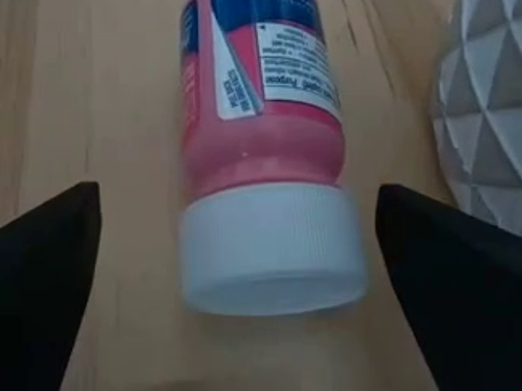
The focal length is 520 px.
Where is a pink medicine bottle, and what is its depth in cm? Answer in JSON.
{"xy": [271, 242], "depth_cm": 9.3}
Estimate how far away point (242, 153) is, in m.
0.100
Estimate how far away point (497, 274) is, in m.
0.071
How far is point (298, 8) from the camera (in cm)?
12.0
